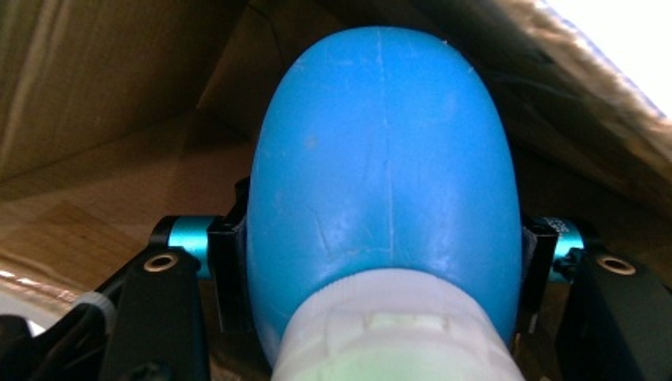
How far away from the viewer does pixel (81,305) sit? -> 64 mm
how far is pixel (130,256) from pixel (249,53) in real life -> 150 mm
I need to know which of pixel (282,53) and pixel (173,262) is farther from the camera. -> pixel (282,53)
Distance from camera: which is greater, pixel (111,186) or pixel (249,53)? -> pixel (249,53)
